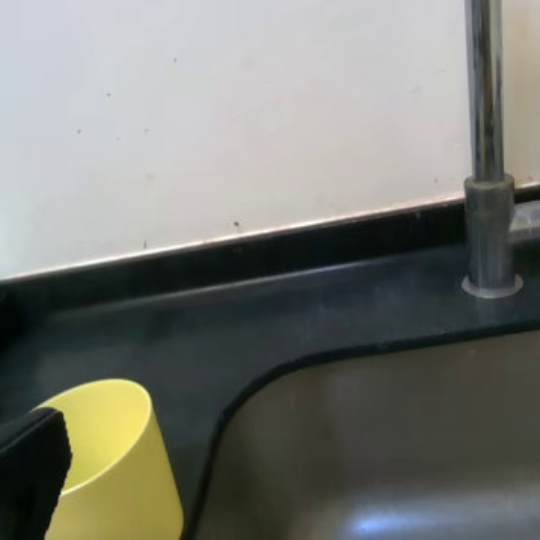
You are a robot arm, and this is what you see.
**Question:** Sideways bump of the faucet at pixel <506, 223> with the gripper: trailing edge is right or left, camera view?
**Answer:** left

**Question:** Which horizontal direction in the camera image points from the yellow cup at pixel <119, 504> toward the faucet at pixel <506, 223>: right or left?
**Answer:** right

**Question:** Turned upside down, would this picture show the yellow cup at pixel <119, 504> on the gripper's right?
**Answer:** yes

